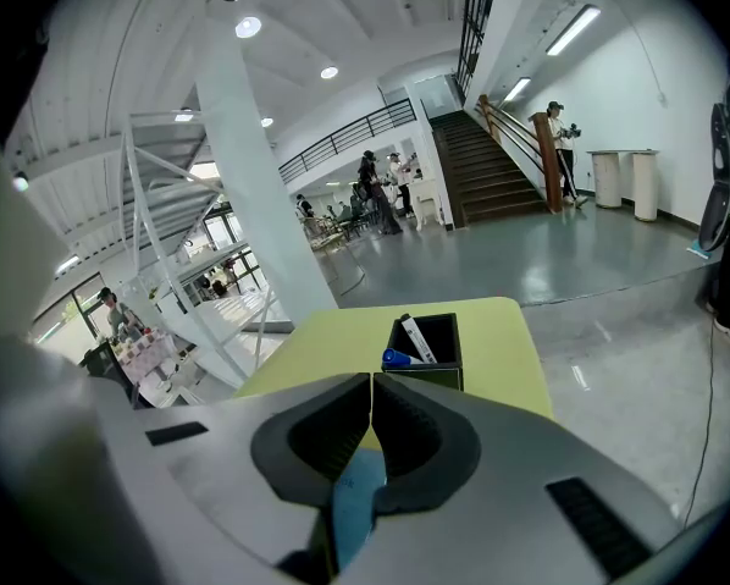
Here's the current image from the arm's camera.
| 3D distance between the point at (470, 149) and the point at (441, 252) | 2.74 m. |
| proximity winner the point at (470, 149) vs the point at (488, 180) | The point at (488, 180). |
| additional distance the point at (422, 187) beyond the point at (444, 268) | 1.11 m. |
